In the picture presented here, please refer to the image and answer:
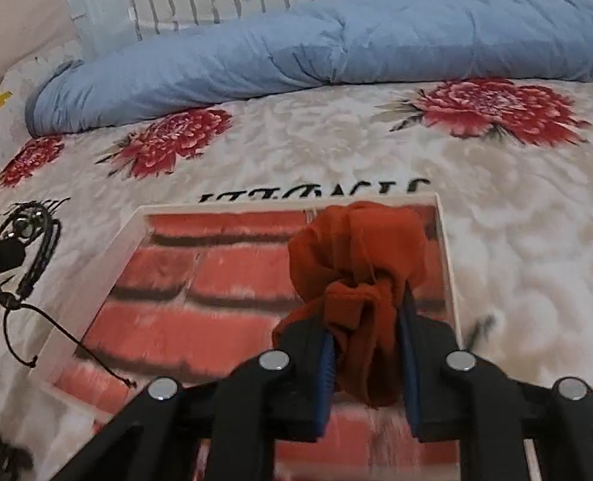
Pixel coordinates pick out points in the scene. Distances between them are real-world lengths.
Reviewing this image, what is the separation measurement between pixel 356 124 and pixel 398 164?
0.469ft

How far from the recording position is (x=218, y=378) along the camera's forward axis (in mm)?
257

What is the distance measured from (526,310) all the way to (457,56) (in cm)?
50.3

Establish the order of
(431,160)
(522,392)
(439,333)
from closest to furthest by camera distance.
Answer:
(522,392), (439,333), (431,160)

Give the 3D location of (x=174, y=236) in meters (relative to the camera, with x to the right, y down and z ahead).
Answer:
(-0.140, -0.002, 0.405)

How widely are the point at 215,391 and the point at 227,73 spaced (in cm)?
72.7

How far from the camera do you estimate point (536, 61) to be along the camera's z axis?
492 millimetres

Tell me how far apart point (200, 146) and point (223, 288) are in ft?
1.125

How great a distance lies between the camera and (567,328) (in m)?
0.203

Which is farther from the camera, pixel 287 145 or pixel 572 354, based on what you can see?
pixel 287 145

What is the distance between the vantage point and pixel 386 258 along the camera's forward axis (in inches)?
4.09

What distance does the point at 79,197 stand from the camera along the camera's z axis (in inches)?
22.14

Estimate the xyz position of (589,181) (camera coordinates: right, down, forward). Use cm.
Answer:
(30.5, -5.5, 29.6)

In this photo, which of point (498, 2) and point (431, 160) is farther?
point (498, 2)

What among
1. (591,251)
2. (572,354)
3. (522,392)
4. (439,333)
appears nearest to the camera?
(522,392)

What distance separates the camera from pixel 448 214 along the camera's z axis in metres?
0.333

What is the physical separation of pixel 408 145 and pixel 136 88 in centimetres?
65.9

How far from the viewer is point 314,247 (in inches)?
4.57

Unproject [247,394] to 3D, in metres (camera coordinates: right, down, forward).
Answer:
(-0.011, 0.032, 0.071)

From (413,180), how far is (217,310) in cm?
24.5

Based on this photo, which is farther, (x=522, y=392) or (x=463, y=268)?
(x=463, y=268)

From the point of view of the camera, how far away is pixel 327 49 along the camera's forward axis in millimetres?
617

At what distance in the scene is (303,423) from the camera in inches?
2.69
